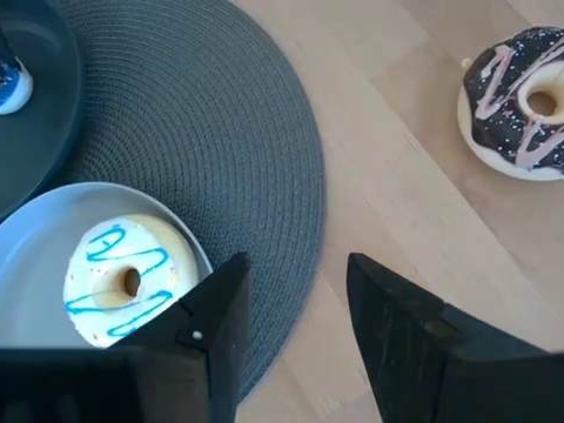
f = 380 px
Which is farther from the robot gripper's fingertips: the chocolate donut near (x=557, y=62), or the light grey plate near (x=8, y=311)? light grey plate
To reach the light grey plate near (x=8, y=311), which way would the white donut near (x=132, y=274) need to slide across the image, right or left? left
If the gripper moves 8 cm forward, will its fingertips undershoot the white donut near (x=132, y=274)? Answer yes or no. Yes
